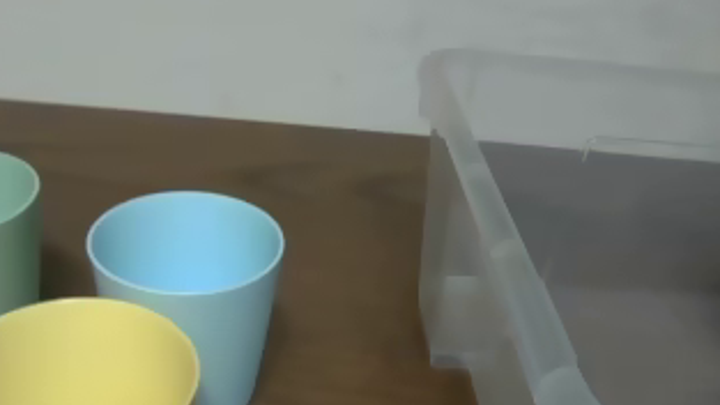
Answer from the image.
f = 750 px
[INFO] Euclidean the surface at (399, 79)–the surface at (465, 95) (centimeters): 23.1
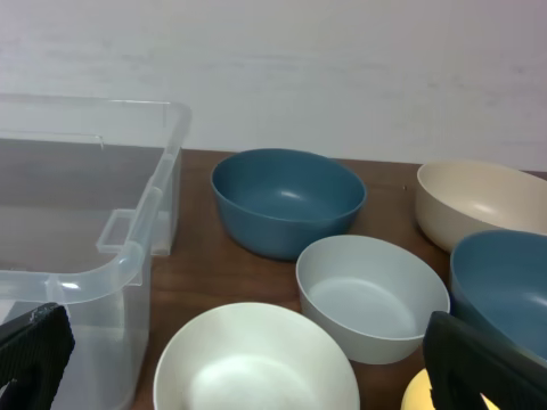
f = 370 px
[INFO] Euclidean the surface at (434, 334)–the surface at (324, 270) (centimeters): 25.8
